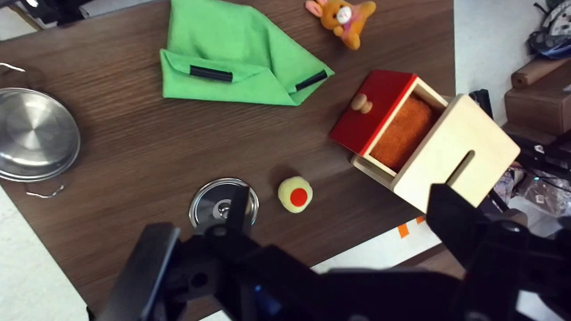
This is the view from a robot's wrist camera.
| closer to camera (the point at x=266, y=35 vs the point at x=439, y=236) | point at x=439, y=236 |
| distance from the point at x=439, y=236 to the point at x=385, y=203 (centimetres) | 42.9 |
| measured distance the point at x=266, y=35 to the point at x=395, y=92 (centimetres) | 17.2 |
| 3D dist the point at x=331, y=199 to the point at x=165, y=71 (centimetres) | 31.1 |
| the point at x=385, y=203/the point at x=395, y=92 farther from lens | point at x=385, y=203 |
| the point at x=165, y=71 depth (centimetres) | 35.8 |
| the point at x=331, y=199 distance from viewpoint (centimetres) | 52.8 |
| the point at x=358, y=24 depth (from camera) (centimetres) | 41.0 |
